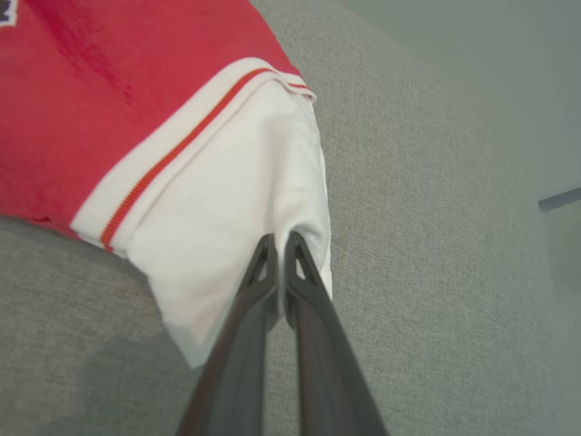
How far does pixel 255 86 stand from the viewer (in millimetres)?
131

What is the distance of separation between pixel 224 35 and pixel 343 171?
0.103 meters

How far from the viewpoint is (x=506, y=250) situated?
264 millimetres

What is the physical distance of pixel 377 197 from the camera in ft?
0.665

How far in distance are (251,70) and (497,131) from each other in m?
0.318

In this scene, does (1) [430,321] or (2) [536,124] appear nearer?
(1) [430,321]

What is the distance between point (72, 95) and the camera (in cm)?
11.0

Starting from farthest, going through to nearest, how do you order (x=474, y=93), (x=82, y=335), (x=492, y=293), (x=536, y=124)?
(x=536, y=124) → (x=474, y=93) → (x=492, y=293) → (x=82, y=335)

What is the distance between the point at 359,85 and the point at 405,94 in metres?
0.055

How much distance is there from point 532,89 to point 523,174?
43.2 cm

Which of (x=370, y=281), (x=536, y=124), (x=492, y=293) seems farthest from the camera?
(x=536, y=124)

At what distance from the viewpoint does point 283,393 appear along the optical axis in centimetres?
13.7

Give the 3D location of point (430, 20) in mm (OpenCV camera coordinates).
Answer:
(258, -364, 556)

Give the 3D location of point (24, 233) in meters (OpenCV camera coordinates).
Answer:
(-0.103, 0.006, 0.106)

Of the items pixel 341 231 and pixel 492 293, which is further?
pixel 492 293

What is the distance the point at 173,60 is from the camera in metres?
0.127

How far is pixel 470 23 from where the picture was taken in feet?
1.789

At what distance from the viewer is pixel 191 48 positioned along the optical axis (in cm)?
13.1

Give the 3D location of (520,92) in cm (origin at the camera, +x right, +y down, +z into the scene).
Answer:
(47.4, -25.8, 63.3)

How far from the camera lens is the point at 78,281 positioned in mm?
111

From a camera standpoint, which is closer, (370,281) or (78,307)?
(78,307)

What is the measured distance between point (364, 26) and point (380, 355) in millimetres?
281
